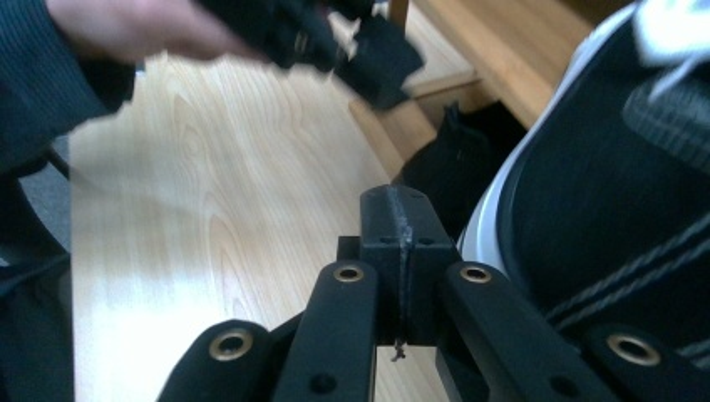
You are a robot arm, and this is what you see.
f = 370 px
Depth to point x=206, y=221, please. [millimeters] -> 347 millimeters
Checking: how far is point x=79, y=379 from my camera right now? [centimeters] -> 27.1 centimeters
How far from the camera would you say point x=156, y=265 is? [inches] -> 12.7 inches
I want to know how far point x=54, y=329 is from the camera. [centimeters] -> 32.5 centimeters
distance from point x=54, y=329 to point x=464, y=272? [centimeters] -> 39.7 centimeters
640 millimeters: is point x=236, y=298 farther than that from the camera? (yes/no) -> no
